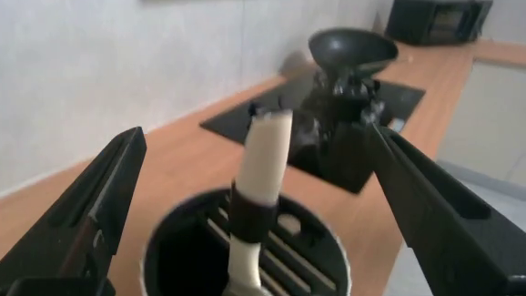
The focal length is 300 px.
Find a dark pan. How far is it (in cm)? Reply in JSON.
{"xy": [353, 46], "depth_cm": 99.7}
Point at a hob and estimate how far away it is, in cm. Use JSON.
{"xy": [404, 99], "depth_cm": 89.6}
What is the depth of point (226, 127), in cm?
72.1
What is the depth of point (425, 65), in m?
1.168
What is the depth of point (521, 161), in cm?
134.9
